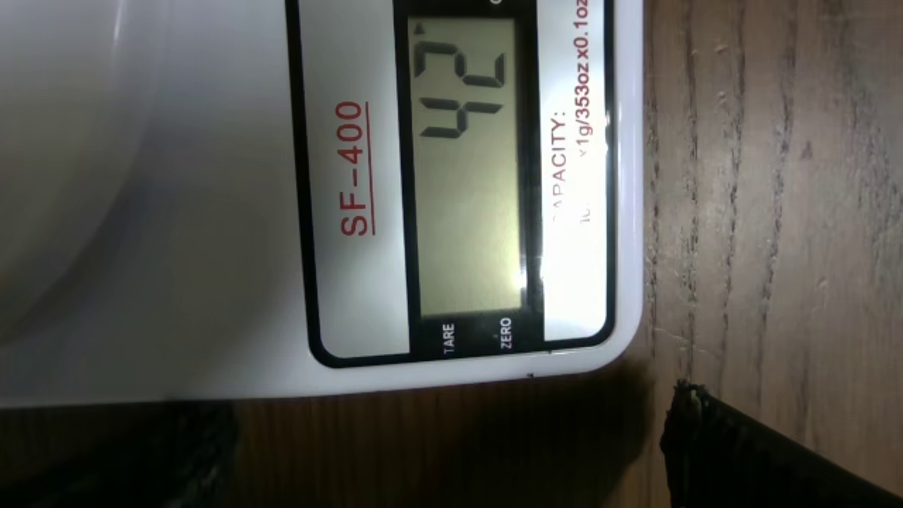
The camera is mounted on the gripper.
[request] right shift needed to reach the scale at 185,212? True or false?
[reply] false
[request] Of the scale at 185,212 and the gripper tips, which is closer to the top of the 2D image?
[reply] the scale at 185,212
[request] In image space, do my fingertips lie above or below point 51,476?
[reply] above
